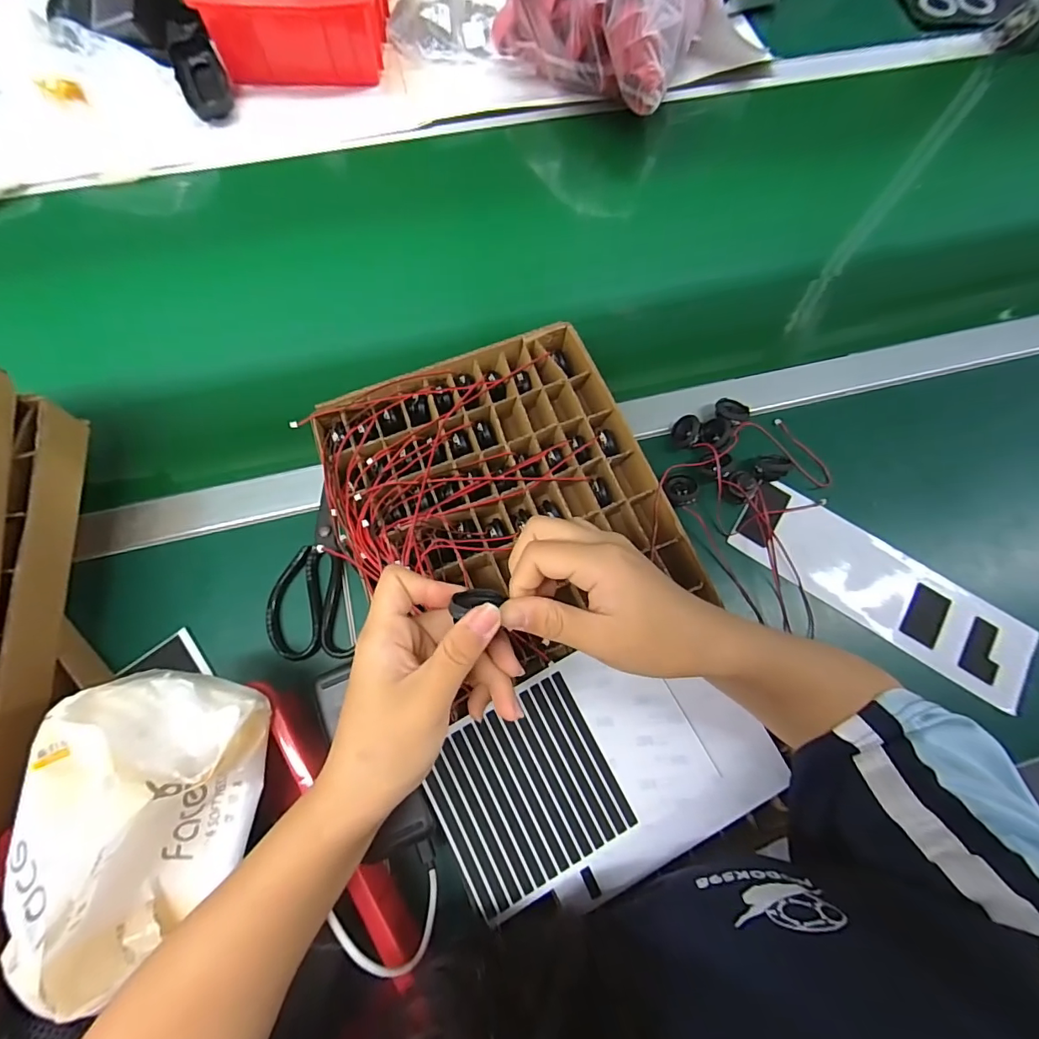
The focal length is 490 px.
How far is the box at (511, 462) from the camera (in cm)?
41.3
